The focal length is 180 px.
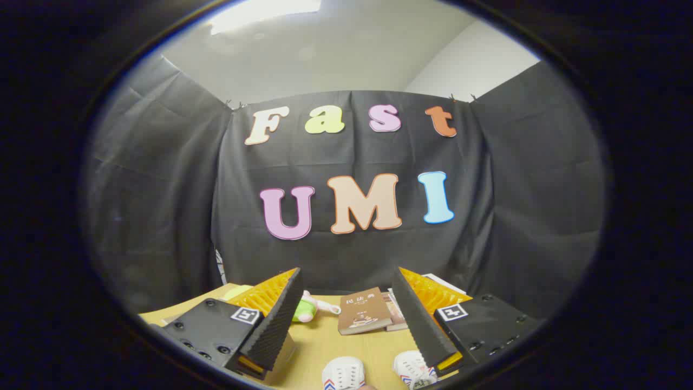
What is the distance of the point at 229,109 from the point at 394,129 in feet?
4.289

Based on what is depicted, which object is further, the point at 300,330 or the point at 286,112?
the point at 286,112

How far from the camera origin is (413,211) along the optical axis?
2.950ft

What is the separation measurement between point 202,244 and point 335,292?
2.734 ft

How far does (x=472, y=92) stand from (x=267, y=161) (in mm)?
1755

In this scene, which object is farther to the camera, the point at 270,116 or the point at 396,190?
the point at 270,116

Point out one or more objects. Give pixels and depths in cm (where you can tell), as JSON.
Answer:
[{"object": "brown book", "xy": [364, 310], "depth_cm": 48.6}, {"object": "wooden table", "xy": [330, 346]}]

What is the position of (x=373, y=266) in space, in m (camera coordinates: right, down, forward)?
(0.118, 0.385, 0.860)

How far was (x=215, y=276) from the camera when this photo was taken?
757 millimetres

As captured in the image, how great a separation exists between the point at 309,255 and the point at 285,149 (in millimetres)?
720

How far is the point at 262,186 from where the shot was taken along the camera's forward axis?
3.120 feet

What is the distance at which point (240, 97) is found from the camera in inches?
40.50

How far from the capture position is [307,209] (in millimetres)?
922

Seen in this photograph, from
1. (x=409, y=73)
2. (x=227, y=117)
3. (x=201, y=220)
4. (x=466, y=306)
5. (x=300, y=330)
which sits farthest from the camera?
(x=409, y=73)

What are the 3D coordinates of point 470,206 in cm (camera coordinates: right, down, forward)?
(69.3, 2.8, 85.8)

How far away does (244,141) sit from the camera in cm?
101.5

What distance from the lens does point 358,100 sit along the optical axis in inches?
41.01

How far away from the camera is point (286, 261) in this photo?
34.12 inches
